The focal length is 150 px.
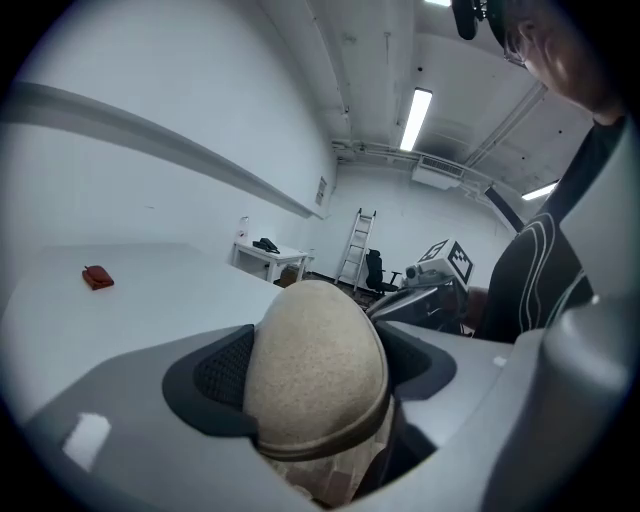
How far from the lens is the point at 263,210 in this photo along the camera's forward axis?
5.615 feet

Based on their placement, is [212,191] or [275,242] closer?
[212,191]

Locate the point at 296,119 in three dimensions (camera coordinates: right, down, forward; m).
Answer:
(-0.297, -1.701, 1.477)

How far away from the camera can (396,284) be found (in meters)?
3.007

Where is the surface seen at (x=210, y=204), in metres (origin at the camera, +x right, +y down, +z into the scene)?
(-0.932, -0.442, 1.077)

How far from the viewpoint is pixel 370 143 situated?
2319 mm

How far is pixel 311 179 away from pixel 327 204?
1.032 meters

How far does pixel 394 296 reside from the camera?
0.771 feet

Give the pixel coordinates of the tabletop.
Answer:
(150,299)

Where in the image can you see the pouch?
(98, 278)

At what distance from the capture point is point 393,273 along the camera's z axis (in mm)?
3052

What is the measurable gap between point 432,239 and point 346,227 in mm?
1959

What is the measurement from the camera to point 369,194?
3.192 m

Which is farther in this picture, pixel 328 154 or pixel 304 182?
pixel 328 154

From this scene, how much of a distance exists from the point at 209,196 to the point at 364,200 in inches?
118.02

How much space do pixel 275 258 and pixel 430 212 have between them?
11.226 ft

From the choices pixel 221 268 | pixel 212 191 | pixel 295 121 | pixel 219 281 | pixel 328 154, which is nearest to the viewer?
pixel 219 281

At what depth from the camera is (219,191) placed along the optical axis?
44.01 inches

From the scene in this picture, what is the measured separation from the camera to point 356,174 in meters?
3.248
